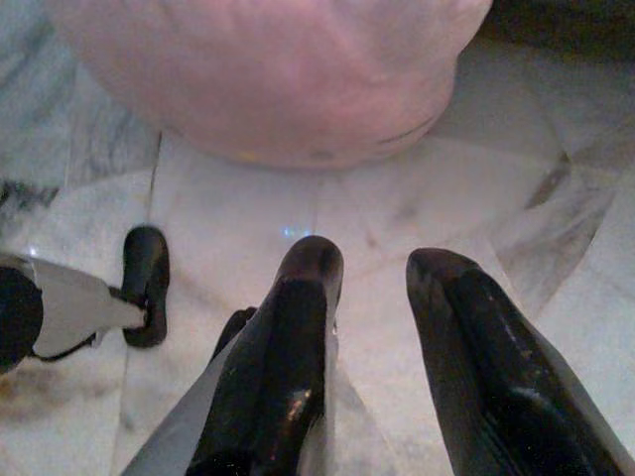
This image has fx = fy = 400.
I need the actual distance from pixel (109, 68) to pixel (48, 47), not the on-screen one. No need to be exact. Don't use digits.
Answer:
thirty-eight centimetres
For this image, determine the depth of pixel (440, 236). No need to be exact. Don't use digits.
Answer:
sixty-two centimetres
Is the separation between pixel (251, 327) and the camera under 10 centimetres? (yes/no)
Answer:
yes
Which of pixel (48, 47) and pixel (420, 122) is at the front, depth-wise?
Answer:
pixel (420, 122)
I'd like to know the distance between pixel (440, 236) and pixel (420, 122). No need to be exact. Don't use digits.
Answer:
twenty-four centimetres
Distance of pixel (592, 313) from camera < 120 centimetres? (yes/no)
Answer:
yes
